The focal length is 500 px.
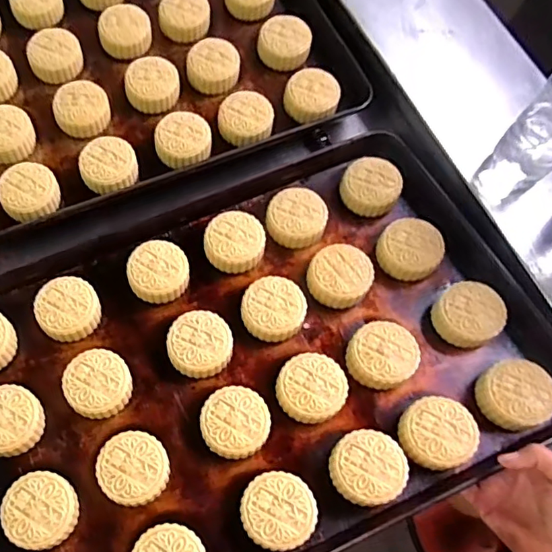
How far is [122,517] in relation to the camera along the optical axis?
0.434 m

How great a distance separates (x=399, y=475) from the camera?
464 mm

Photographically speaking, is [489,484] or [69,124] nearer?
[489,484]

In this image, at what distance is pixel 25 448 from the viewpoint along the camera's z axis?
43.9 centimetres

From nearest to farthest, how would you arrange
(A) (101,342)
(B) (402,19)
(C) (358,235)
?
(A) (101,342) → (C) (358,235) → (B) (402,19)

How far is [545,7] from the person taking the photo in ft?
4.248

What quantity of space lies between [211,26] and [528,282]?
0.522m

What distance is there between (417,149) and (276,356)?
13.36 inches

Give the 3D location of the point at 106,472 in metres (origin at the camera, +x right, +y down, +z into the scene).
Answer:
(-0.156, 0.182, 0.427)

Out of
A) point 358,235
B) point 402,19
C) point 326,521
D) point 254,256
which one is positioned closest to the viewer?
point 326,521

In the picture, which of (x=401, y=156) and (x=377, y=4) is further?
(x=377, y=4)

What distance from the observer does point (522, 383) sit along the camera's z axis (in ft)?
1.721

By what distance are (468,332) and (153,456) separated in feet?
1.128

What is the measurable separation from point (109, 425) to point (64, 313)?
0.127m

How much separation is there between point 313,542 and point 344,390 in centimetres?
14.6

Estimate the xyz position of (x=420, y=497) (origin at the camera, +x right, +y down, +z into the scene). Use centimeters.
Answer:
(13.2, 20.7, 47.0)

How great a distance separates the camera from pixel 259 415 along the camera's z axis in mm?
476

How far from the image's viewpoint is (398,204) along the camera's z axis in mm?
660

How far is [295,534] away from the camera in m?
0.425

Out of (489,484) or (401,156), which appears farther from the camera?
(401,156)

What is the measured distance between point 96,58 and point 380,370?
0.540m

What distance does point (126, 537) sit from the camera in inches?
16.74

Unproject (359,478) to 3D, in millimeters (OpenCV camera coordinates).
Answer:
(75, 187, 458)
